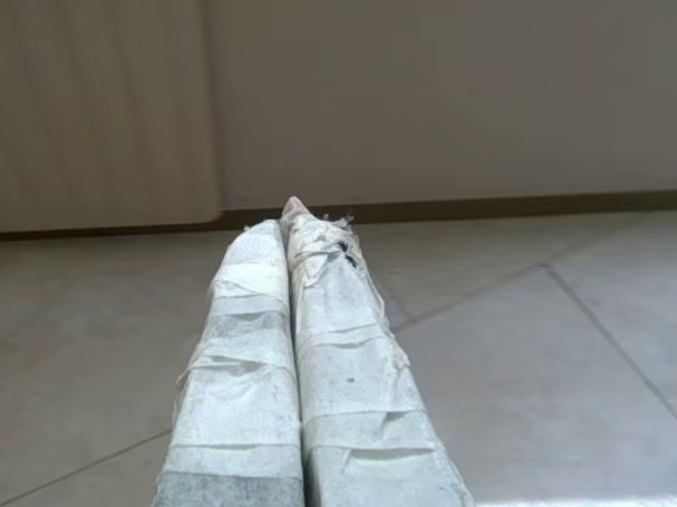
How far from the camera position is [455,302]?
2.840 feet

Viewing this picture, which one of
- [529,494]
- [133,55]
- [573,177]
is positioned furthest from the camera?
[573,177]

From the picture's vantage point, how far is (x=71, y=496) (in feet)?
2.280

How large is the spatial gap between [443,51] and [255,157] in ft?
0.730

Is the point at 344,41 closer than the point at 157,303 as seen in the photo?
Yes

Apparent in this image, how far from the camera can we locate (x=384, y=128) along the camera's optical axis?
77.8cm

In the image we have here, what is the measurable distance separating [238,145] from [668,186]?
52.0cm

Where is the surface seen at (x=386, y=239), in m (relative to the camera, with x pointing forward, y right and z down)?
(0.912, 0.055, -0.017)

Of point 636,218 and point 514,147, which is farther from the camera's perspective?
point 636,218

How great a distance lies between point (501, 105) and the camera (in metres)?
0.770

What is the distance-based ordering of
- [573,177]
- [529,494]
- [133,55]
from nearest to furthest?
[133,55] → [529,494] → [573,177]

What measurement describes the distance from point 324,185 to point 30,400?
41.3cm

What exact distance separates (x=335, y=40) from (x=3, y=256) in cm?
49.7

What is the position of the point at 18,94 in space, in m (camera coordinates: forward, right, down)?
(0.652, -0.306, -0.153)

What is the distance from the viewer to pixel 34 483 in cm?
69.8

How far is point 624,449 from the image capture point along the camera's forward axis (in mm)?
780

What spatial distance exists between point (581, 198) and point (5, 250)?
72.2 centimetres

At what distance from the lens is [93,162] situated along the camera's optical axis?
744 millimetres

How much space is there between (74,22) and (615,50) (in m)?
0.503

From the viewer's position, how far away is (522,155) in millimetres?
842

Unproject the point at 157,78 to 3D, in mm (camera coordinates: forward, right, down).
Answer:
(661, -171, -164)

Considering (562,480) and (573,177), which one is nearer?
(562,480)

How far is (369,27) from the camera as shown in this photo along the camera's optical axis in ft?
2.179
